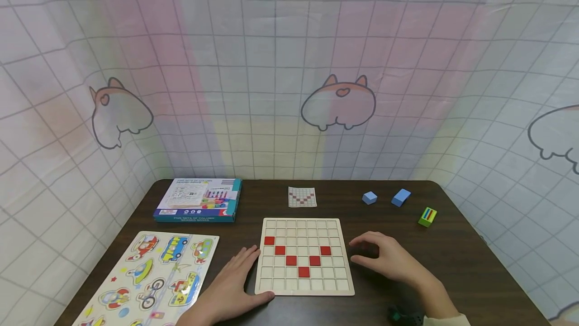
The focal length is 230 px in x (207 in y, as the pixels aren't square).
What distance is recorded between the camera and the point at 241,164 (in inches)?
30.53

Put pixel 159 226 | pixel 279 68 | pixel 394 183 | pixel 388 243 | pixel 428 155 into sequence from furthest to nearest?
pixel 394 183 → pixel 428 155 → pixel 159 226 → pixel 279 68 → pixel 388 243

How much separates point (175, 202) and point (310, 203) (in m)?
0.41

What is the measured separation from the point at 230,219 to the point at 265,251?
5.82 inches

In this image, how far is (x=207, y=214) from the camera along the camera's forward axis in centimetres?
65.0

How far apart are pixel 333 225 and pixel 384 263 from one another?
0.20m

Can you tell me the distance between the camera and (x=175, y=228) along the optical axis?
63.9cm

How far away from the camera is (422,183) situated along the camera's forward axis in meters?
0.83

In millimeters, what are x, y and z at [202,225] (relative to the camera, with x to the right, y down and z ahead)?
(-255, 200, 651)

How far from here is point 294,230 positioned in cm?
63.6

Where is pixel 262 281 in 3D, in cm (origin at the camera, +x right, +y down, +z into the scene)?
(-6.4, 30.4, 52.1)

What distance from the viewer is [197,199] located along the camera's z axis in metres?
0.69

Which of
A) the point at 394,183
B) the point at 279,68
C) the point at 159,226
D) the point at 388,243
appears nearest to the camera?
the point at 388,243

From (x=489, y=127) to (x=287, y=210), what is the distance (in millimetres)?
646

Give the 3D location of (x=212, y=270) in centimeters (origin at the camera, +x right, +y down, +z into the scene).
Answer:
(-18.8, 28.4, 54.0)

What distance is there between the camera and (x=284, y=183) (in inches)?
31.41

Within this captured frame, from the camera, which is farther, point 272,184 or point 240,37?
point 272,184

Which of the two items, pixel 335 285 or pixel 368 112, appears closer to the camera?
pixel 335 285

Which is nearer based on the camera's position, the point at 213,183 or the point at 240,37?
the point at 240,37

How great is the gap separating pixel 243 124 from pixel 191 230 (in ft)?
1.20

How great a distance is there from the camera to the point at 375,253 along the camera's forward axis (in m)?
0.57

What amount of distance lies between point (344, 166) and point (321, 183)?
106 millimetres

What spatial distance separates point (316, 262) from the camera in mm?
560
